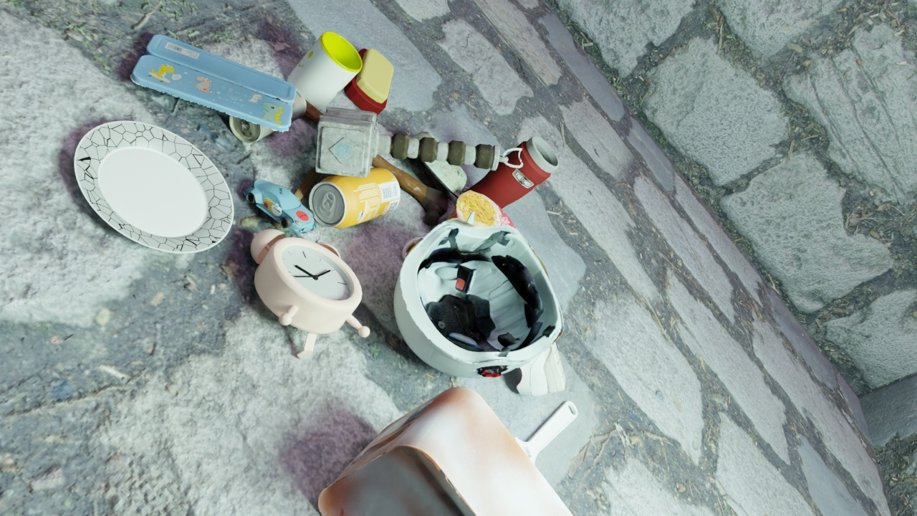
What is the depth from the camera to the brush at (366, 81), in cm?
128.3
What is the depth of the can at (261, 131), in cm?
99.1
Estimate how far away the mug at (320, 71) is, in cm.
110.9
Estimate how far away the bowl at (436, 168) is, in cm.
124.7
